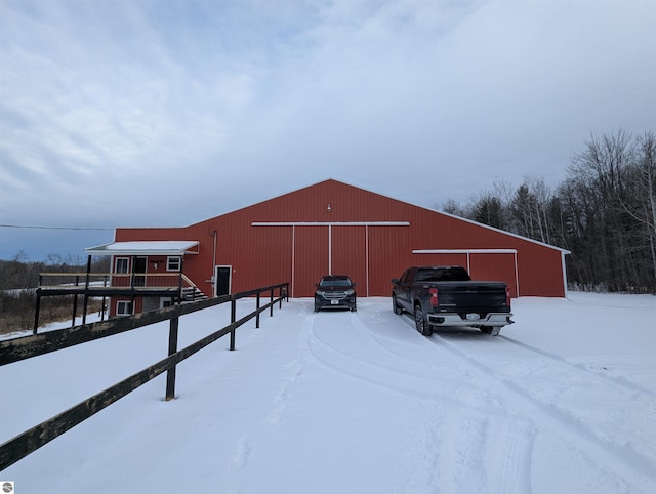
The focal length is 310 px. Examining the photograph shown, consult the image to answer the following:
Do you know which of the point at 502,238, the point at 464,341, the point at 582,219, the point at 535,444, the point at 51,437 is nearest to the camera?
the point at 51,437

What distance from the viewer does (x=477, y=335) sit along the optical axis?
779cm

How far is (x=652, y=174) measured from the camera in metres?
23.0

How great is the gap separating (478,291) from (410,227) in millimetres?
11852

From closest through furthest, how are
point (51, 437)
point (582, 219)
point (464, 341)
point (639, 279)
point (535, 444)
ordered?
point (51, 437) → point (535, 444) → point (464, 341) → point (639, 279) → point (582, 219)

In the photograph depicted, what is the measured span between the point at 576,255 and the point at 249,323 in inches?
1375

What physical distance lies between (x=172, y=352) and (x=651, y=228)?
32.6 meters

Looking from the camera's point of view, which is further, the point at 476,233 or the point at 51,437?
the point at 476,233

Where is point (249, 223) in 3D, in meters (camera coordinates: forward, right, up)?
(18.89, -4.80, 1.41)

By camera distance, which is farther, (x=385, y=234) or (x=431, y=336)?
(x=385, y=234)

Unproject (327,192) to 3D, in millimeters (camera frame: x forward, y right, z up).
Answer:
(19047, -32, 3387)

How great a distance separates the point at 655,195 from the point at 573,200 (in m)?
10.2

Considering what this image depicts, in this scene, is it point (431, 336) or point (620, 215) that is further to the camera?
point (620, 215)

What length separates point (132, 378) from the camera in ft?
8.50

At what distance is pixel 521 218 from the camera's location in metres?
37.0

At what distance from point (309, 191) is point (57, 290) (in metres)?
15.8

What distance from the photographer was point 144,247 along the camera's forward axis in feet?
60.1

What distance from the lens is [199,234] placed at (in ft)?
63.1

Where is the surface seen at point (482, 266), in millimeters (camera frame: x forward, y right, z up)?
(18047, 9028, -1170)

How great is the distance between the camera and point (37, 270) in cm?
5459

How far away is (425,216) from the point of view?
61.1 ft

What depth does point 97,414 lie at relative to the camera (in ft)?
10.7

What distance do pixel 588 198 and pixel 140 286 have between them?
132ft
